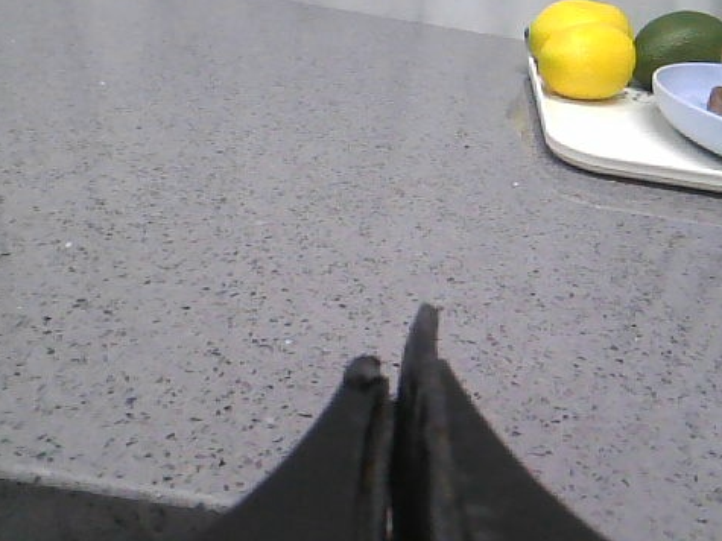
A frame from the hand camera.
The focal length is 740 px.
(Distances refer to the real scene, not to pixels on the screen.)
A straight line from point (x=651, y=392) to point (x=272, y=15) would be 22 inches long.
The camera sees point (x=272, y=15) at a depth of 27 inches.
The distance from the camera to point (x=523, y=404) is 9 inches.
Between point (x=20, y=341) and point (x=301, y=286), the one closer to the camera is point (x=20, y=341).
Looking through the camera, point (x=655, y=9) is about 28 inches away.
